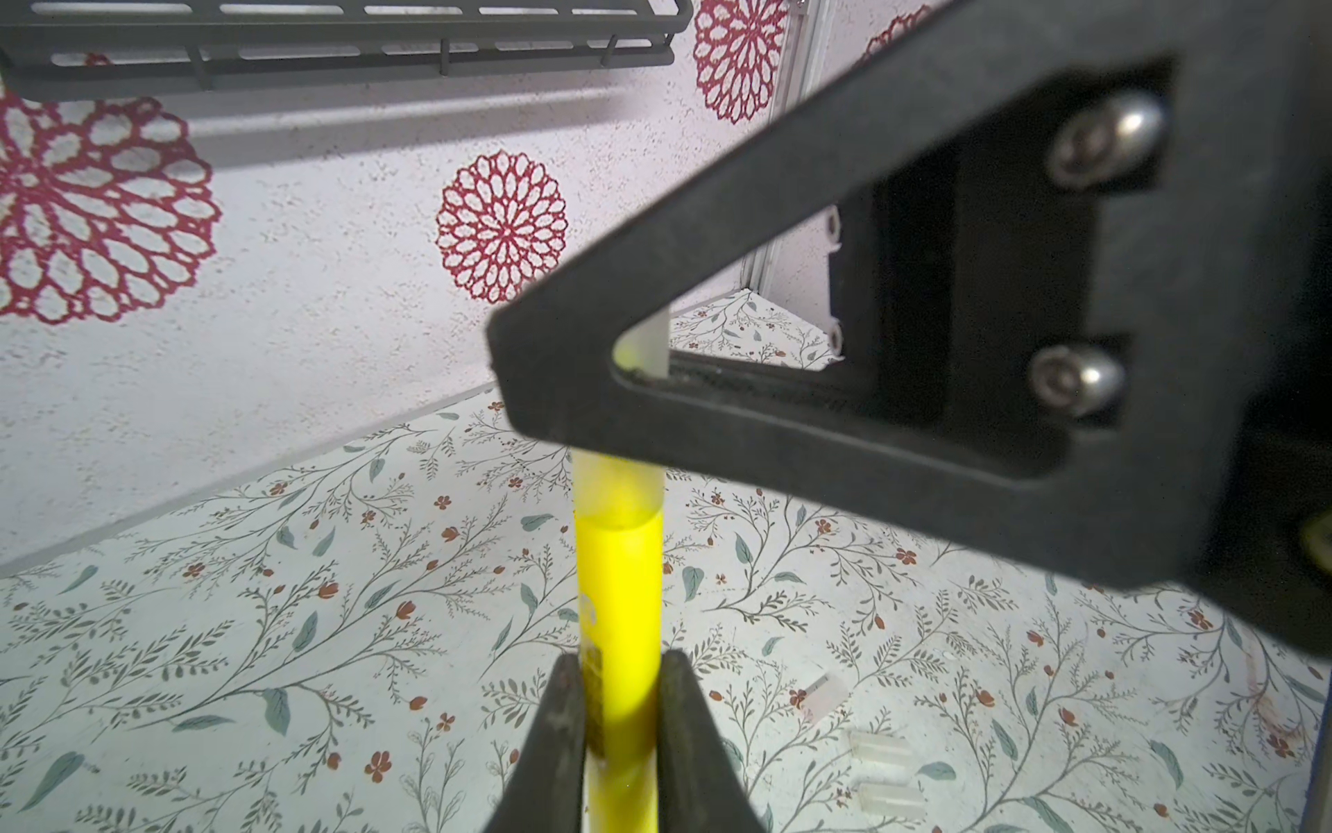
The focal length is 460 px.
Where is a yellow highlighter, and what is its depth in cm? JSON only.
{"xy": [617, 487], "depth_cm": 7.3}
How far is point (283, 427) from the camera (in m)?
0.53
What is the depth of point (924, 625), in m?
0.40
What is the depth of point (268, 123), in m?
0.40
